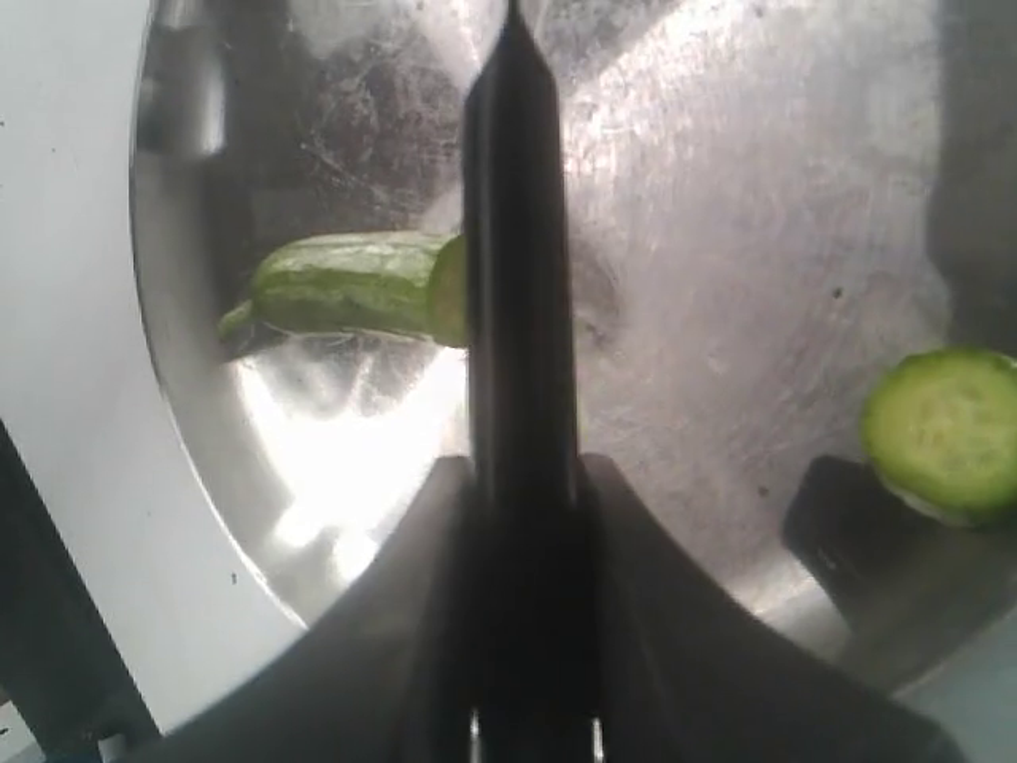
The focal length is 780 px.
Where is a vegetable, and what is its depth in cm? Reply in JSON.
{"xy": [941, 414], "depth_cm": 13.4}
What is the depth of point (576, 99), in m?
0.185
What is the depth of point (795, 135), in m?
0.160
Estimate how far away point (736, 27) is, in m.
0.166
